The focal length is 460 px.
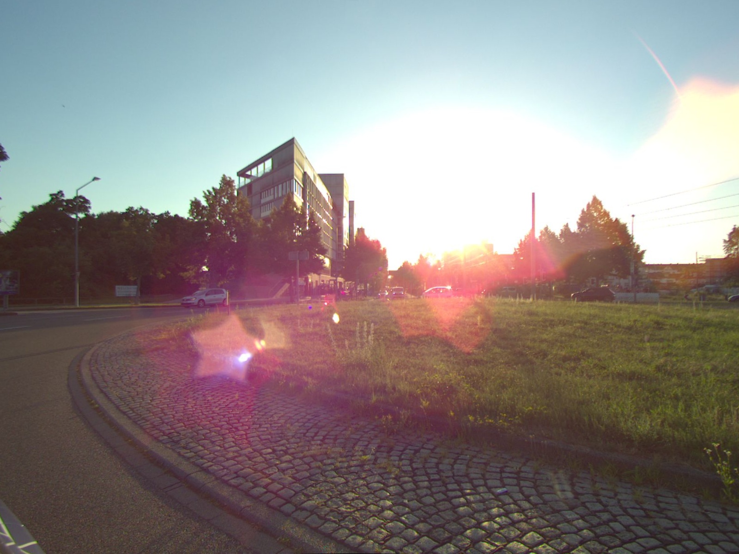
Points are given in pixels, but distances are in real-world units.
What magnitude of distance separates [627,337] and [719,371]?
3.42 metres

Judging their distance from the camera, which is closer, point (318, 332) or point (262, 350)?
point (262, 350)

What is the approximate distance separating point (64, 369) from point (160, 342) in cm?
302

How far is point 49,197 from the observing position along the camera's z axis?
2606 inches

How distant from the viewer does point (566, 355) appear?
7.31 metres

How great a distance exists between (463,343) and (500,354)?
1320 millimetres

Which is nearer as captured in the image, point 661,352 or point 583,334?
point 661,352

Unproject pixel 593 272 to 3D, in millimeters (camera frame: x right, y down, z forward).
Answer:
(33203, -699, 69563)

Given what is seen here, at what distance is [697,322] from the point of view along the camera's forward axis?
1175cm

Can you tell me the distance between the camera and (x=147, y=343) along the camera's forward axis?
11015mm

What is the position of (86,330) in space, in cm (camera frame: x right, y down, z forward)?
(-990, 182, 1578)

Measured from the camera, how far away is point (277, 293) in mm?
76264

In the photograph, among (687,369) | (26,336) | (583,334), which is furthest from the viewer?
(26,336)

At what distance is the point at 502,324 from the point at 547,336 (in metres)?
3.31

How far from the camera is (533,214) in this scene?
3709 centimetres

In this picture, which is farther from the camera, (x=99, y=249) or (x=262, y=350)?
(x=99, y=249)

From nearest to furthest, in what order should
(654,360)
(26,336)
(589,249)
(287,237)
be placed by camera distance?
(654,360), (26,336), (287,237), (589,249)

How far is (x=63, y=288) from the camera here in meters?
50.1

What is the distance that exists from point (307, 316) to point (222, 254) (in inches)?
1271

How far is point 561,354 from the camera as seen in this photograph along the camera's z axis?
7.59 m

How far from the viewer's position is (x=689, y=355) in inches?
294

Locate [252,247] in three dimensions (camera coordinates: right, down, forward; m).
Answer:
(-12.02, -2.94, 46.85)

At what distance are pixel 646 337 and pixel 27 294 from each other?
57.2m
